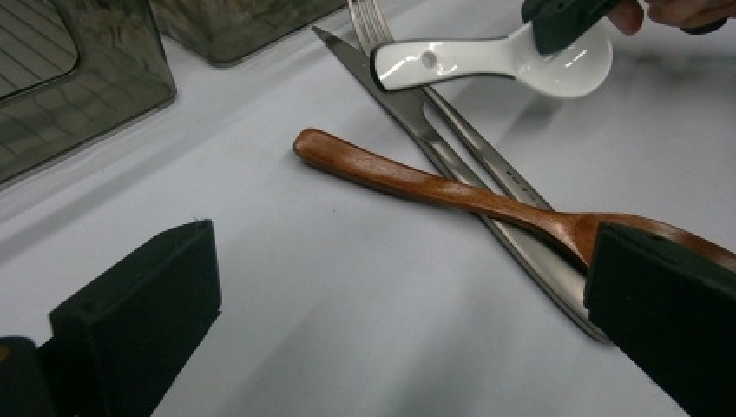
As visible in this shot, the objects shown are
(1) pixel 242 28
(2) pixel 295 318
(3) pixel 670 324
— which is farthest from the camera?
(1) pixel 242 28

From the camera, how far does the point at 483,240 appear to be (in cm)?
15.5

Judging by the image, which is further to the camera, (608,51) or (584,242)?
(608,51)

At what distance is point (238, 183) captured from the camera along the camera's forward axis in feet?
0.523

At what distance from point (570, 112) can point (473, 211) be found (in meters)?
0.116

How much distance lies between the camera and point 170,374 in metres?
0.067

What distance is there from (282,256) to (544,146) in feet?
0.479

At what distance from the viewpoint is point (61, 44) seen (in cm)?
19.8

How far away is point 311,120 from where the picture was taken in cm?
18.9

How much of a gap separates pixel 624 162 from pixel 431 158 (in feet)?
0.355

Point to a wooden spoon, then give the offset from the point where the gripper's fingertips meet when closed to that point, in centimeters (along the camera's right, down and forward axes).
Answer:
[452, 191], offset (2.5, -1.4, 4.2)

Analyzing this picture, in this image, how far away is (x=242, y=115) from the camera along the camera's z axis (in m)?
0.185

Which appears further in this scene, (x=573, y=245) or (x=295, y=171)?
(x=295, y=171)

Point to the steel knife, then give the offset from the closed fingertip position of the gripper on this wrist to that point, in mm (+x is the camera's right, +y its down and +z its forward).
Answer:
(408, 108), offset (12, -59, 83)

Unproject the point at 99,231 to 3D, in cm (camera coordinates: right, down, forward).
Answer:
(-9.9, 0.9, 13.8)

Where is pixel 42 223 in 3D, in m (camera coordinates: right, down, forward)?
(-0.120, 0.005, 0.138)

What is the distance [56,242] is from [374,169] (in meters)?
0.121

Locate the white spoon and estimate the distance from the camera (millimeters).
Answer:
(486, 61), 170 millimeters

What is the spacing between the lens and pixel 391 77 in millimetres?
154

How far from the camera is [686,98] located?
0.245 m
